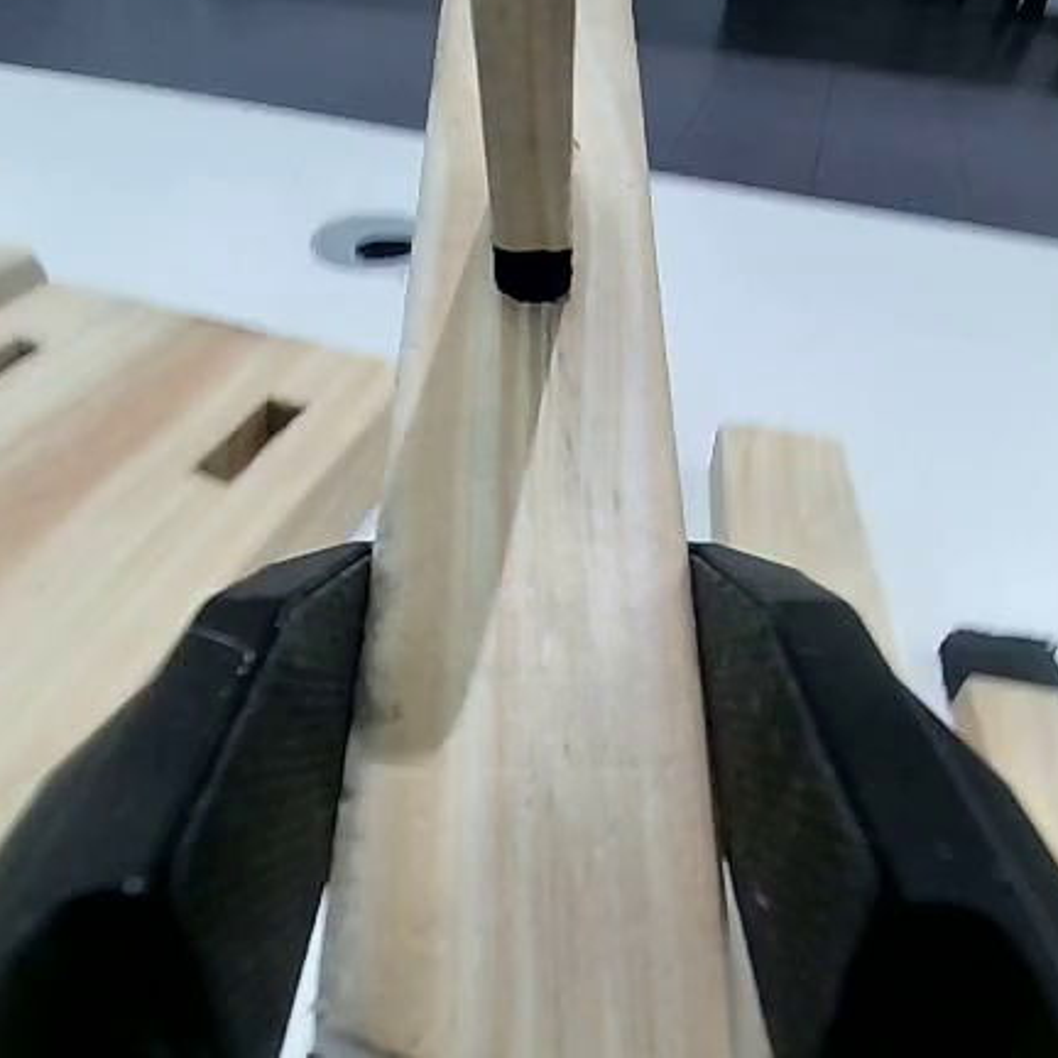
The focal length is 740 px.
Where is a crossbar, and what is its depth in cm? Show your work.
Location: (520, 55)
Opposite edges: (481, 93), (571, 93)
Span in pixels = 571 − 481 = 90 px
True span ≈ 1.1 cm
Distance from the camera = focal length × true span / span in pixels = 740 × 1.1 / 90 = 9.0 cm
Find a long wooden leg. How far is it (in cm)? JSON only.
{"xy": [566, 495], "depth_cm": 10.3}
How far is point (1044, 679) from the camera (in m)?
0.162
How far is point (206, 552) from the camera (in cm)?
16.9
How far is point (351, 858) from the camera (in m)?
0.081
